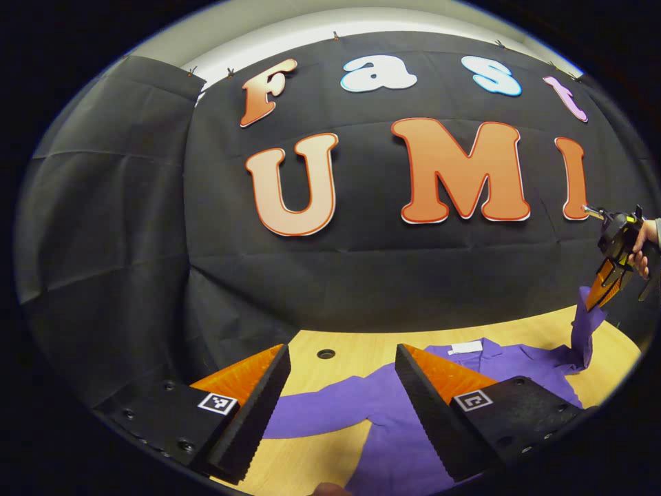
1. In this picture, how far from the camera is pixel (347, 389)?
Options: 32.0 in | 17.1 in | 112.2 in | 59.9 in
17.1 in
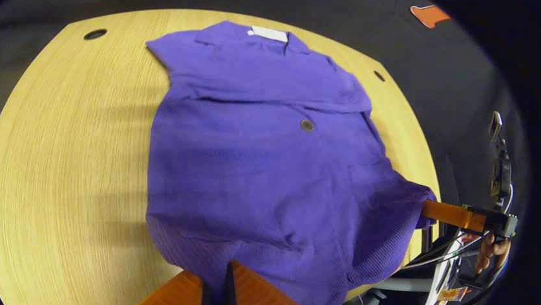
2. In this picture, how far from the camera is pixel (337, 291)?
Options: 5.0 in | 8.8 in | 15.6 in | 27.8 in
8.8 in
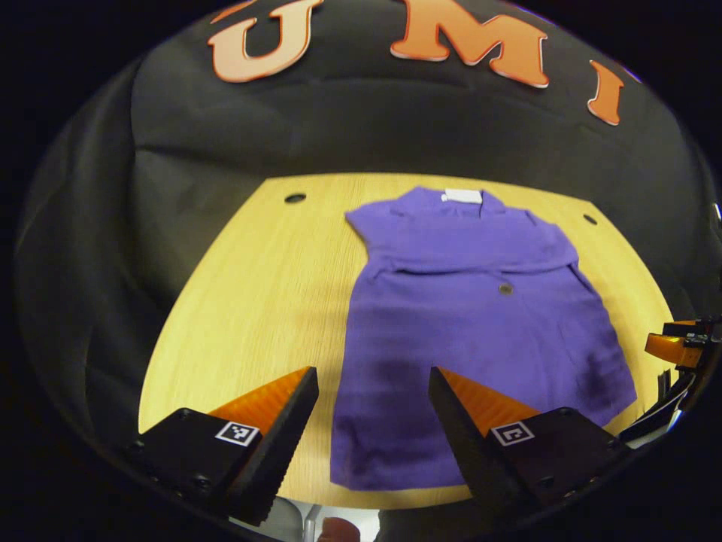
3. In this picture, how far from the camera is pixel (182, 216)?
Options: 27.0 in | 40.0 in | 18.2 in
27.0 in
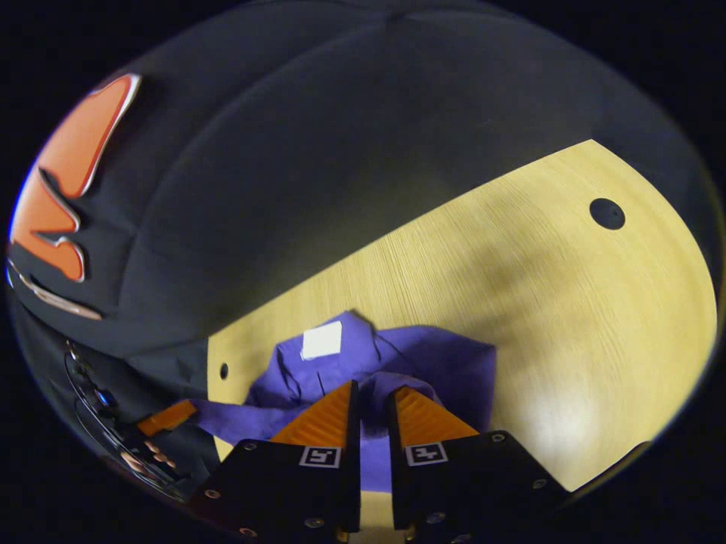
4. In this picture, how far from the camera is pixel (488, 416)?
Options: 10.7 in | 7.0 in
7.0 in
